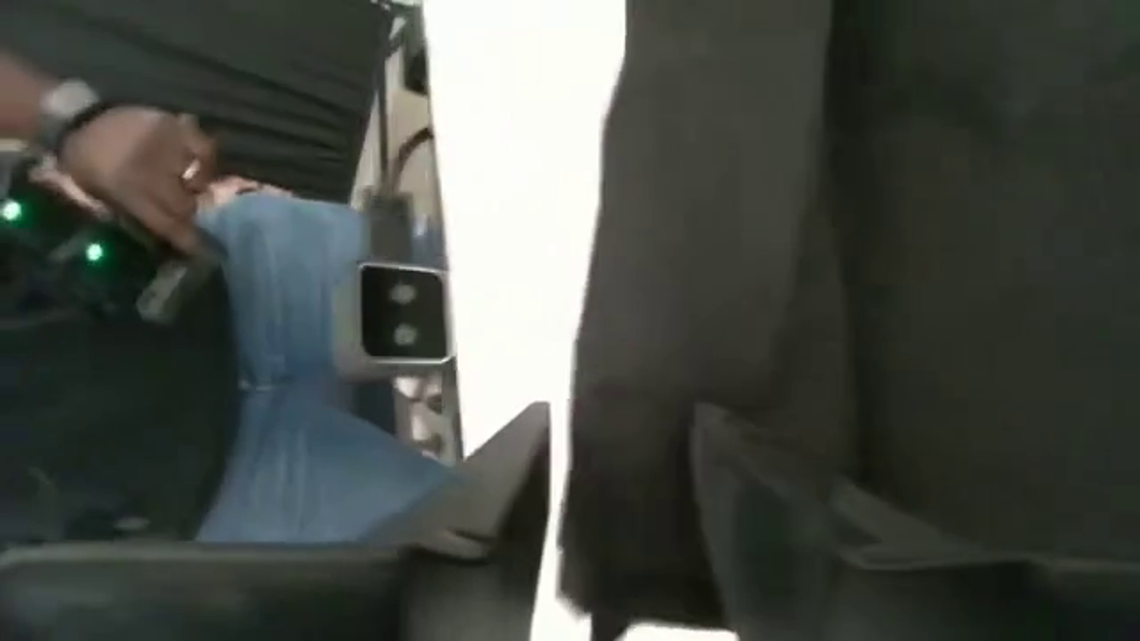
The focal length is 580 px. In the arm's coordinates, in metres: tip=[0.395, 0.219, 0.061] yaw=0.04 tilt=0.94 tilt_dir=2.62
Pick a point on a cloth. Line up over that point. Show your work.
Cloth: pixel (633, 447)
Where the gripper would land: (642, 420)
Gap right in the picture ≈ -0.002 m
Gap up in the picture ≈ -0.006 m
Picture right, in the arm's axes = (cos(yaw), sin(yaw)) = (cos(0.04), sin(0.04)) = (0.999, 0.040)
Picture up, in the arm's axes = (-sin(yaw), cos(yaw)) = (-0.040, 0.999)
Move = gap right * picture right + gap up * picture up = -0.002 * (0.999, 0.040) + (-0.006) * (-0.040, 0.999) = (-0.002, -0.006) m
New position = tip + move = (0.395, 0.219) + (-0.002, -0.006) = (0.393, 0.213) m
Distance to move = sqrt((-0.002)^2 + (-0.006)^2) = 0.006 m
Already lined up (within 0.02 m)? 0.006 < 0.02, so yes
